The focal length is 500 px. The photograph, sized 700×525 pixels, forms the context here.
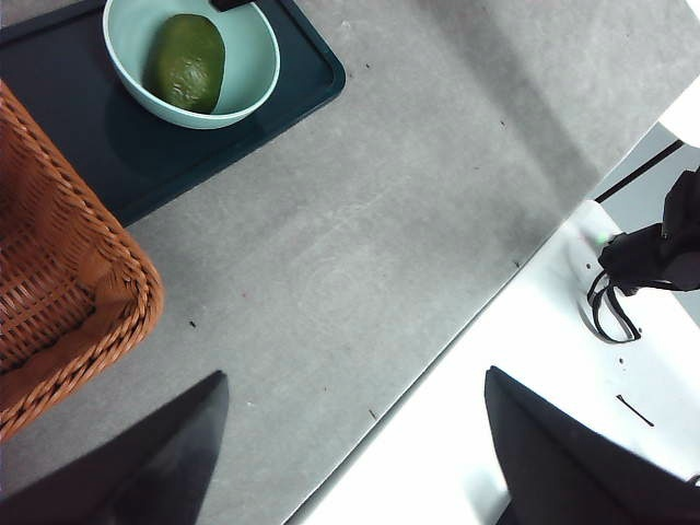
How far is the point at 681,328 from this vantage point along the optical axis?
0.579 meters

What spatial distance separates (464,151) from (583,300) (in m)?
0.202

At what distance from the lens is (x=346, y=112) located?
47.2cm

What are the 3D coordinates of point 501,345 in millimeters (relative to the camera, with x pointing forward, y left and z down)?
(472, -136, 78)

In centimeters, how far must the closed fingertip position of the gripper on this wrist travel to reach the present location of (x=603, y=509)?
6.2

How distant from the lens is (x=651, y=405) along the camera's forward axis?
52.7 centimetres

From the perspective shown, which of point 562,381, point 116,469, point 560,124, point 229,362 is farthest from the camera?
point 560,124

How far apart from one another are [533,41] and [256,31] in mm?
378

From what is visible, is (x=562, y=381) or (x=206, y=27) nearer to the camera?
(x=206, y=27)

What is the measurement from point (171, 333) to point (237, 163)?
0.486 feet

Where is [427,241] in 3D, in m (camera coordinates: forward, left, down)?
(0.470, -0.065, -0.021)

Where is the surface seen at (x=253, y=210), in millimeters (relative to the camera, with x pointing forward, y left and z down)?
(407, 86, -43)

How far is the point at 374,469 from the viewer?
391mm

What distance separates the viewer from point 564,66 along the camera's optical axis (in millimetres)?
625

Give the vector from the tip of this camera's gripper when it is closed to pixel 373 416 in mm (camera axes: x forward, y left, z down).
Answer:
(279, -11, 94)

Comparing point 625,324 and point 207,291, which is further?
point 625,324

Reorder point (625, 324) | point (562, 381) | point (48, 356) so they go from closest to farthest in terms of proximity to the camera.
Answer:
point (48, 356) → point (562, 381) → point (625, 324)

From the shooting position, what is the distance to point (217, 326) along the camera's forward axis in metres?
0.372

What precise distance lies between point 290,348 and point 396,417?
0.106m

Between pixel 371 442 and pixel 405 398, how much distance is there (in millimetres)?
47

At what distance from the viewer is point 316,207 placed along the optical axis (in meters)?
0.432

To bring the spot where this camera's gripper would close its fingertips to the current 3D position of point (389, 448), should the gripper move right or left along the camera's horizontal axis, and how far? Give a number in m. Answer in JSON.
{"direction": "right", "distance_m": 0.024}

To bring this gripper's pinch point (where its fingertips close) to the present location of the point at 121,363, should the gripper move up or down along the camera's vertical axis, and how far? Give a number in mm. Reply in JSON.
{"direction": "down", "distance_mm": 39}

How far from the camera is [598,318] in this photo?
0.528 metres

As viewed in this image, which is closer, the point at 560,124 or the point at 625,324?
the point at 625,324

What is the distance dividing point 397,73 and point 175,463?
18.98 inches

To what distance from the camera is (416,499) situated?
1.308 ft
